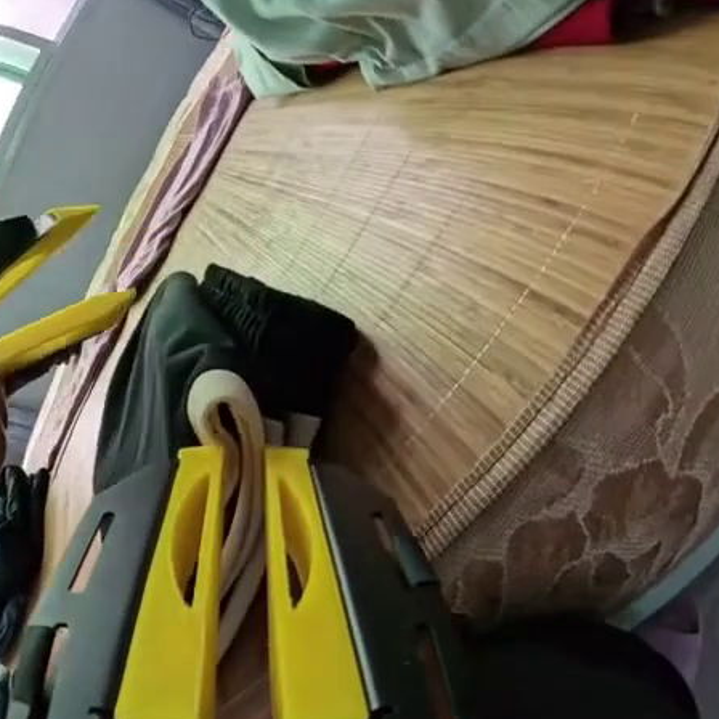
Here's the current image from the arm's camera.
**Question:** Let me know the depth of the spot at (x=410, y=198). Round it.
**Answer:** 0.27 metres

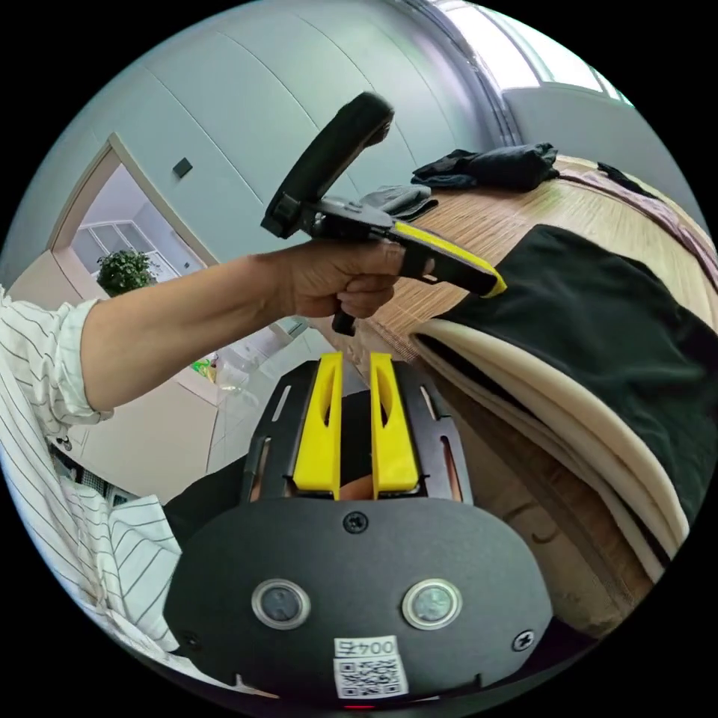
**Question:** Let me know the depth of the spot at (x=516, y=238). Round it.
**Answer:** 0.26 metres

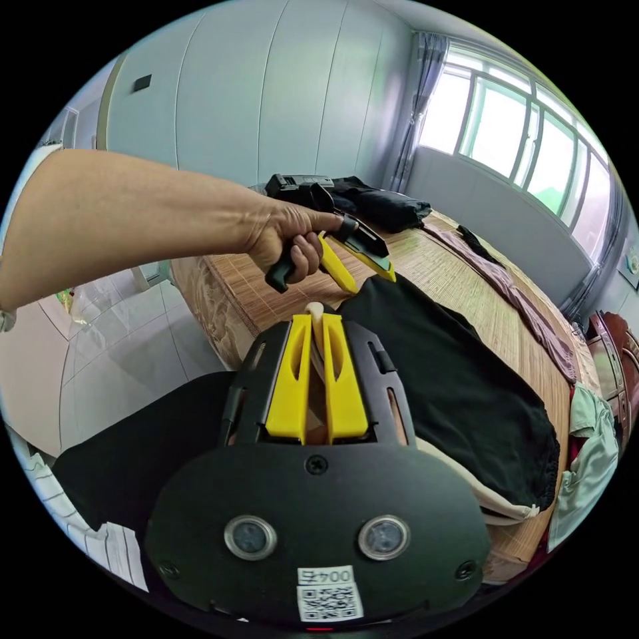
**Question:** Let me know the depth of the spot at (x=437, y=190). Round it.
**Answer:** 1.56 metres

